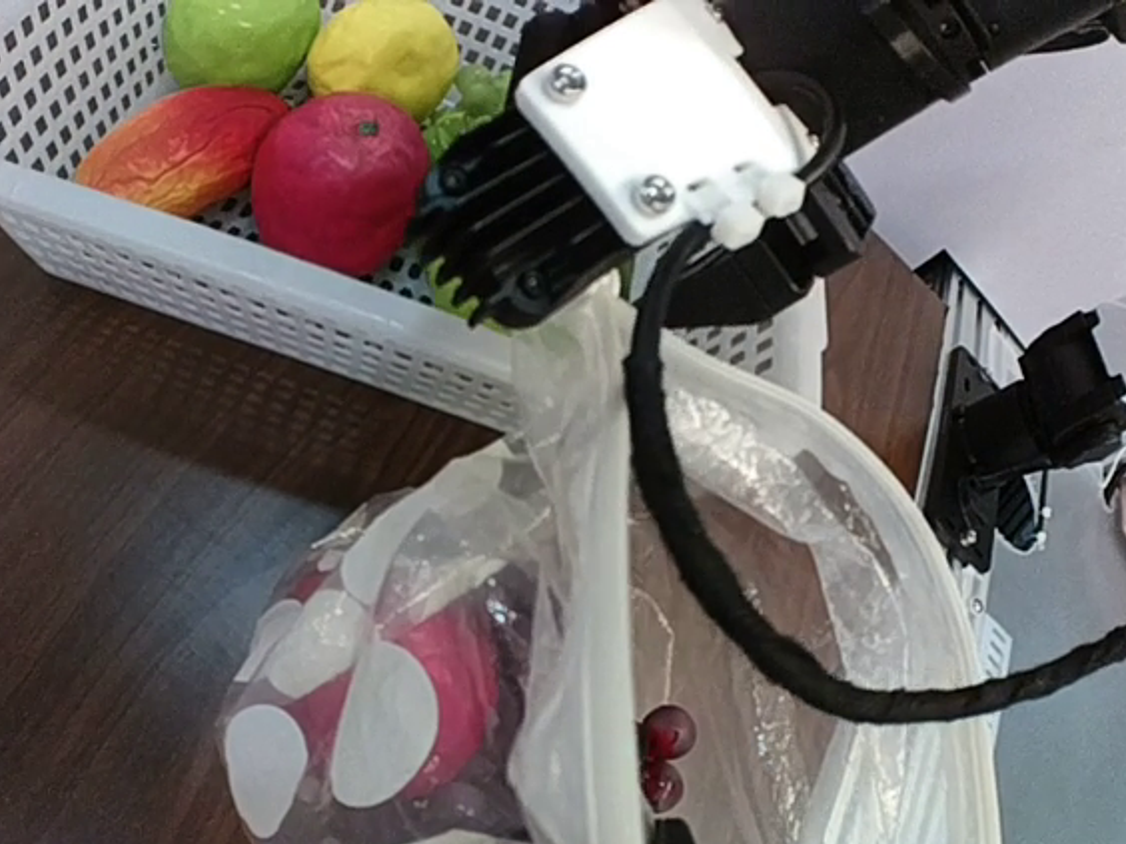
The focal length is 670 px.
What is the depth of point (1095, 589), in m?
0.536
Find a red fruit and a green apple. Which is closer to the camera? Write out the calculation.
Red fruit: at (669, 727), depth ≈ 22.6 cm
Green apple: at (220, 40), depth ≈ 20.2 cm
Comparison: 20.2 < 22.6
Answer: green apple
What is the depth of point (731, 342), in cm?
26.9
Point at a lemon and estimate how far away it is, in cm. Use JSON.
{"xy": [384, 48], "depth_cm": 24.2}
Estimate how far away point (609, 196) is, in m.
0.103
